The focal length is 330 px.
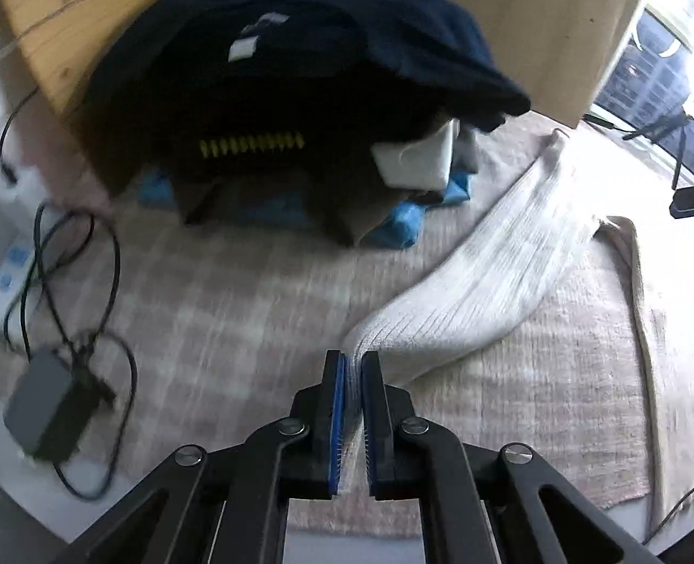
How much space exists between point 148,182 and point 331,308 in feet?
0.669

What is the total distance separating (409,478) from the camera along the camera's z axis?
0.211ft

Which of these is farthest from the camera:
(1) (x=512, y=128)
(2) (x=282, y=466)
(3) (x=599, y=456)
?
(1) (x=512, y=128)

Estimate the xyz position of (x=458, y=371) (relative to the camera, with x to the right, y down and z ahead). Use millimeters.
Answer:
(75, 60, 210)

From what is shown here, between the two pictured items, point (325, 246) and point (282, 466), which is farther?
point (325, 246)

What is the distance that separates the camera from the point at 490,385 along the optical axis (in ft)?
0.675

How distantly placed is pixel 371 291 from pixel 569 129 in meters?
0.458

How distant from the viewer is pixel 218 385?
0.652 feet

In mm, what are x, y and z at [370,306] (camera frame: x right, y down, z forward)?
(16, 17, 231)

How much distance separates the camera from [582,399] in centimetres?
20.0

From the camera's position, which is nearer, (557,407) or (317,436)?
(317,436)

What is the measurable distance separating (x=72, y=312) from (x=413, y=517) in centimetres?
29.5

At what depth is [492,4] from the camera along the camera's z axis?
0.317 metres

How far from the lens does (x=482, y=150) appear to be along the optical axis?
0.339 meters

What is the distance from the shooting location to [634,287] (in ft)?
0.822

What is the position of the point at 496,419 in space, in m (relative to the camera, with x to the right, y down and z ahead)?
(0.099, 0.093, 0.194)

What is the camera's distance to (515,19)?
1.057 feet

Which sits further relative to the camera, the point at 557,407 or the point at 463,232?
the point at 463,232

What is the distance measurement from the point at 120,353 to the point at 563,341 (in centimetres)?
34.0

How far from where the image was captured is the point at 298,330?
0.220 meters

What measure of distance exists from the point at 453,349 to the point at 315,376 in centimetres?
8.7

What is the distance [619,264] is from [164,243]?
17.69 inches

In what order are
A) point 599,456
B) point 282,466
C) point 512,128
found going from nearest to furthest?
point 282,466
point 599,456
point 512,128
